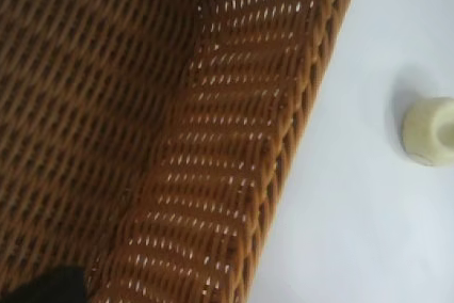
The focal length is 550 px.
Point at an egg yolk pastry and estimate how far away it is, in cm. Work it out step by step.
Location: (439, 129)
Opposite edges: (439, 97), (439, 165)
Size in the image = 165 - 97 = 68 px
Real size ≈ 5.2 cm
Depth = focal length · real size / size in the image = 550 · 5.2 / 68 = 42.1 cm
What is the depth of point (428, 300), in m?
0.472
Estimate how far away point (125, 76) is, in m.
0.288
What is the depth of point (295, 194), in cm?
37.3
